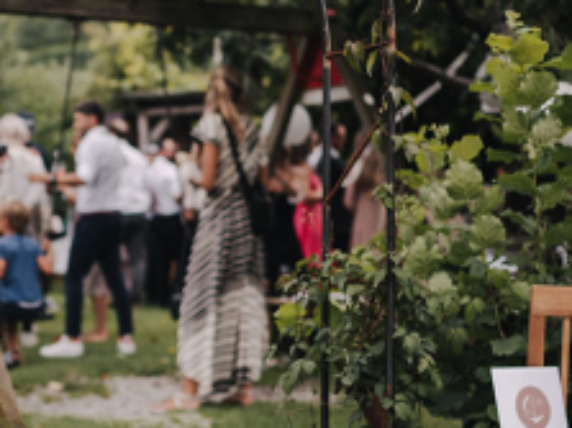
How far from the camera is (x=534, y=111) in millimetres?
3429

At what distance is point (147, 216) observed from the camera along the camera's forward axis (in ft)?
34.5

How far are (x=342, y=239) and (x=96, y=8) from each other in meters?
3.67

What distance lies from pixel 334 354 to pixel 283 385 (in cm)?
19

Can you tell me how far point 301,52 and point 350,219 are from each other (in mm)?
2422

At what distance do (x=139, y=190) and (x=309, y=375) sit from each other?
5.67 m

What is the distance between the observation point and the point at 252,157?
6251mm

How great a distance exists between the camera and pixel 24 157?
7385 millimetres

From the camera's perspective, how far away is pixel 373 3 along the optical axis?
713cm

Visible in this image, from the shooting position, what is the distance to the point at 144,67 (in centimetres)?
2184

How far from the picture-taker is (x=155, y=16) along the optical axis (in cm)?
548

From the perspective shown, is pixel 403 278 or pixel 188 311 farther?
pixel 188 311

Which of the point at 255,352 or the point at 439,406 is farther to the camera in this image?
the point at 255,352

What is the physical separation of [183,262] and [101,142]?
105 inches

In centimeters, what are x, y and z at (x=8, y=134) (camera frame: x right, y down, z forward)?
(-194, -57, 737)

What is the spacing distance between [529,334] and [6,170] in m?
4.97

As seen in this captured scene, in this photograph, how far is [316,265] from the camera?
11.1ft

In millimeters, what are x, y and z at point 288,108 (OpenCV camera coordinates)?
(2, -630, 6617)

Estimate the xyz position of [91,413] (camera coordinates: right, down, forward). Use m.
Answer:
(-1.12, 1.16, 6.02)

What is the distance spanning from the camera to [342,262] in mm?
3365
